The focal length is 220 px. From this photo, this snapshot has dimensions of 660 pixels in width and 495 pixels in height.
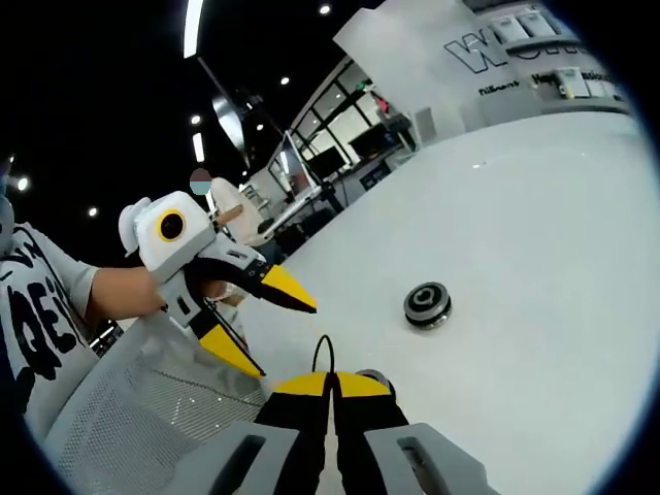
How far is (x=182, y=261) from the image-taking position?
0.532ft

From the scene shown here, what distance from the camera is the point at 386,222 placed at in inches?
16.64

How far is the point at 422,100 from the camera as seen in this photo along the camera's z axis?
167.4 centimetres

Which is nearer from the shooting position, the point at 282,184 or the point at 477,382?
the point at 477,382

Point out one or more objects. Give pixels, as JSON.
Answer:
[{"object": "wall sign", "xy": [484, 48]}, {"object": "white shirt", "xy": [36, 310]}]

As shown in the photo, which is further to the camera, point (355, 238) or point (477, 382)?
point (355, 238)

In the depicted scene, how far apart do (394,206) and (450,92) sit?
2098 millimetres

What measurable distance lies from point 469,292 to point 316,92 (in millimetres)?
4214

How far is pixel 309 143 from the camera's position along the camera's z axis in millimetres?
4131

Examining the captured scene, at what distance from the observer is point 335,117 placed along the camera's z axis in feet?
11.018

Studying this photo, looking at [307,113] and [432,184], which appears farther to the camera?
[307,113]

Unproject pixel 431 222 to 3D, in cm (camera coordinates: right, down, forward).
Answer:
(15.5, -6.2, 31.3)

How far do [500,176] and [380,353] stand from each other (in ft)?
1.193

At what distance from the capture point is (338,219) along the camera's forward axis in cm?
68.2

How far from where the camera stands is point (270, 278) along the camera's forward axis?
160 mm

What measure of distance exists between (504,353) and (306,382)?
131 mm

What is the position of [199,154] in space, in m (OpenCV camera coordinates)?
(-1.840, -1.495, 2.353)

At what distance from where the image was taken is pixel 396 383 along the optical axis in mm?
144
